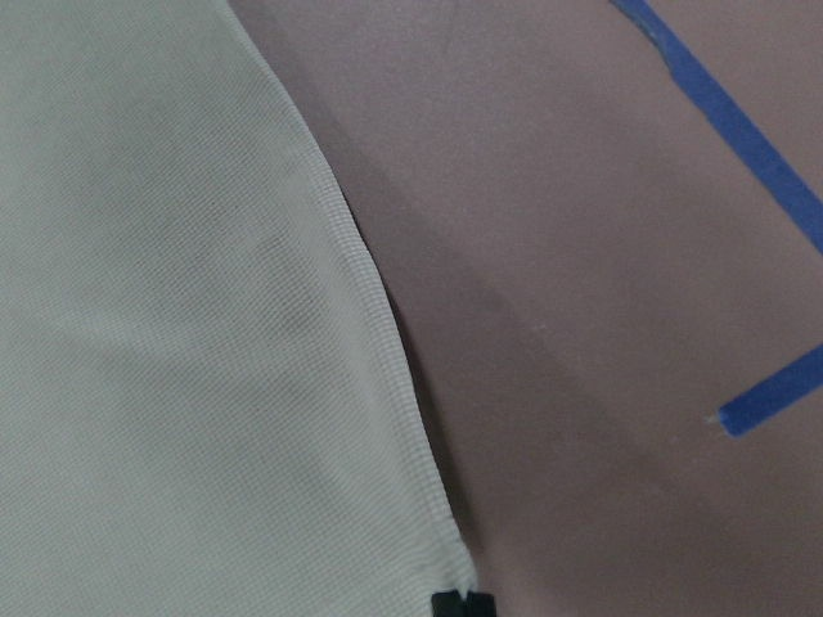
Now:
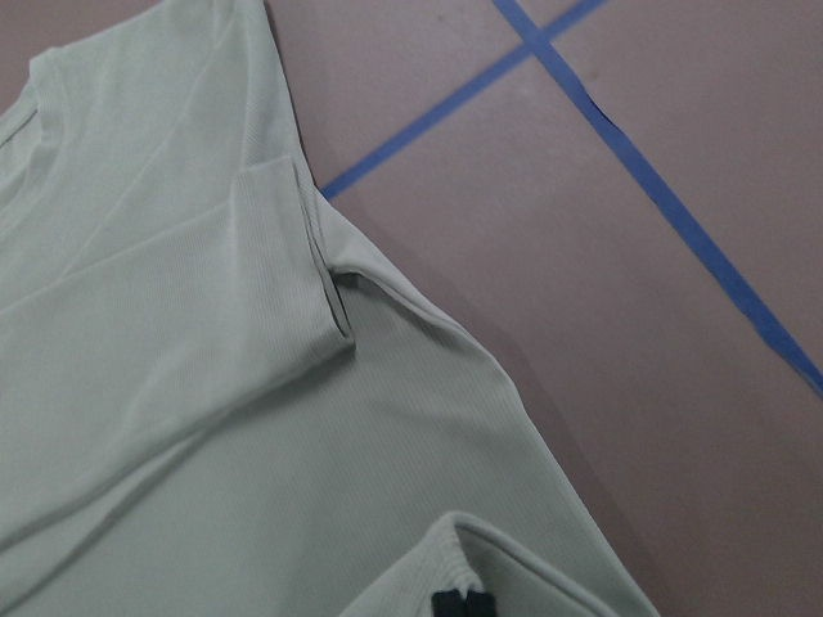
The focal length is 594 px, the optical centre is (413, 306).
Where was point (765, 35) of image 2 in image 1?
out of view
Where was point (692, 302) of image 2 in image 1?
out of view
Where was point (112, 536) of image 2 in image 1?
out of view
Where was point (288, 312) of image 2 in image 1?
out of view
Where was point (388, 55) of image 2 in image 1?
out of view
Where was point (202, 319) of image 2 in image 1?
out of view
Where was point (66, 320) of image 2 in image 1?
out of view
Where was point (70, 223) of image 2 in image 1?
out of view
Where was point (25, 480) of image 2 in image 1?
out of view
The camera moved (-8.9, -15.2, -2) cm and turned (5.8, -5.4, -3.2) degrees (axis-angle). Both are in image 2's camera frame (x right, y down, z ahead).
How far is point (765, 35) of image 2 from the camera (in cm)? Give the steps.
Same point in image 1: out of view, so can't triangulate
Depth ≈ 28.8 cm
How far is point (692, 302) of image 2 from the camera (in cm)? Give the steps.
Same point in image 1: out of view, so can't triangulate
Depth ≈ 27.0 cm
